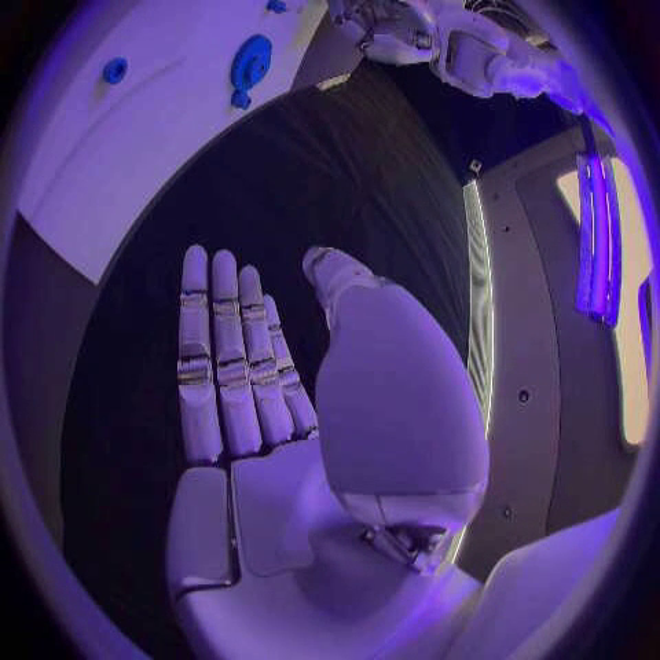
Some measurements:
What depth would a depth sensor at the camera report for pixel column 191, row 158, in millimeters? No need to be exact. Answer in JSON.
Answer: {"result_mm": 150}
